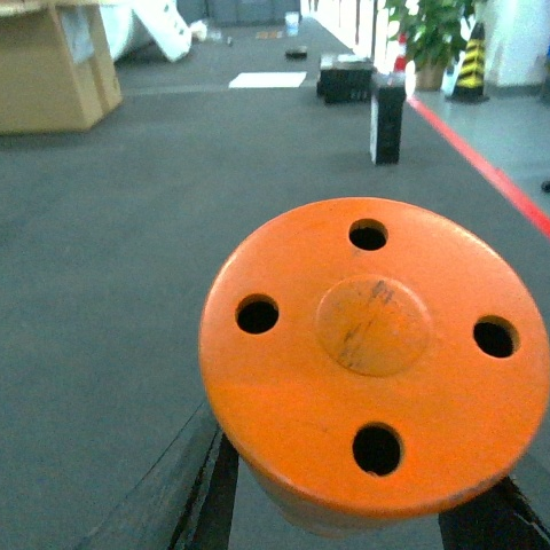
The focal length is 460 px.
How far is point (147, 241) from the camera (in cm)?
61.7
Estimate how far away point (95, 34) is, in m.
1.09
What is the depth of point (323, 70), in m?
1.07
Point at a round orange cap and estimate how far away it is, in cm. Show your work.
Position in the image: (374, 356)
Edge pixels: (299, 207), (449, 508)
Size in the image = sqrt((449 - 299)**2 + (508 - 207)**2) = 336 px
Physical size ~ 4.8 cm
Distance from the camera = focal length * physical size / size in the image = 460 * 4.8 / 336 = 6.6 cm
